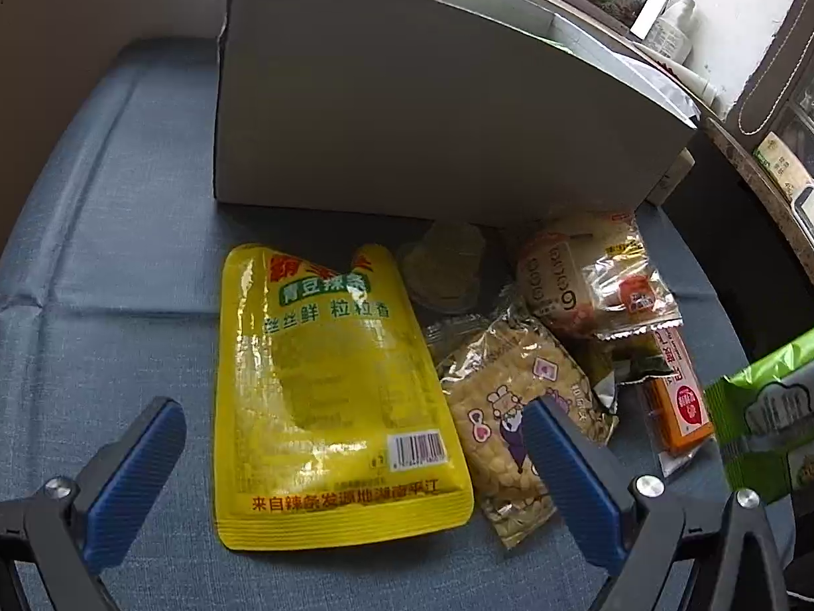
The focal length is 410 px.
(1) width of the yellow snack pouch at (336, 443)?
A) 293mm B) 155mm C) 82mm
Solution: C)
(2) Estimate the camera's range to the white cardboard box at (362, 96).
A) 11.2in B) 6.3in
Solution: B)
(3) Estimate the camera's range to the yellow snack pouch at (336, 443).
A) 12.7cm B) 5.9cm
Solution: A)
